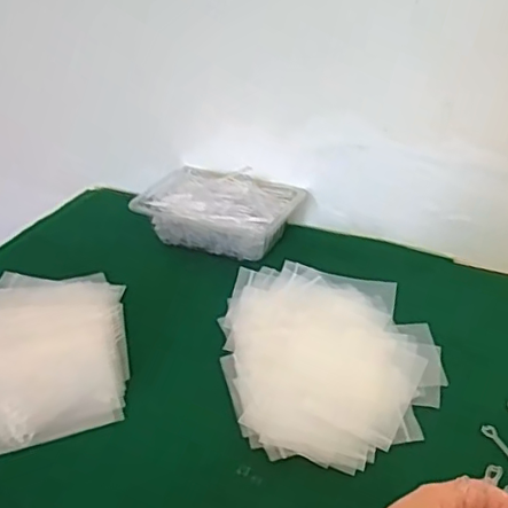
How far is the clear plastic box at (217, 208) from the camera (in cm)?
79.8
